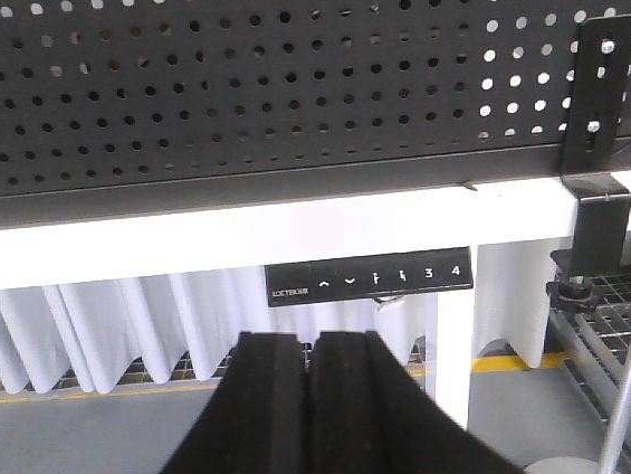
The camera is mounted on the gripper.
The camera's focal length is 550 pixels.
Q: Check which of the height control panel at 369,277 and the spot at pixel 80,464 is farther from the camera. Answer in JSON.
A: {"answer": "spot at pixel 80,464"}
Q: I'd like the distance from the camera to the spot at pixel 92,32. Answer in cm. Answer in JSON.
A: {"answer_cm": 29.7}
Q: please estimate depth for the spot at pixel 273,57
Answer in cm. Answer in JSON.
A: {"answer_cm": 30.7}
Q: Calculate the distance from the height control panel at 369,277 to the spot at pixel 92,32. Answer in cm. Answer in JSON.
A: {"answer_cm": 21.1}
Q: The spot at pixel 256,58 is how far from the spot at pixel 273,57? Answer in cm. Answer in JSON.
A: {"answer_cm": 0.9}
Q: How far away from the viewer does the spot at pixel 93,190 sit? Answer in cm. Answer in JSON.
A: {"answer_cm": 34.6}
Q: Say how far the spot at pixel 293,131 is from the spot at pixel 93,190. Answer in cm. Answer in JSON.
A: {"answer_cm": 13.1}
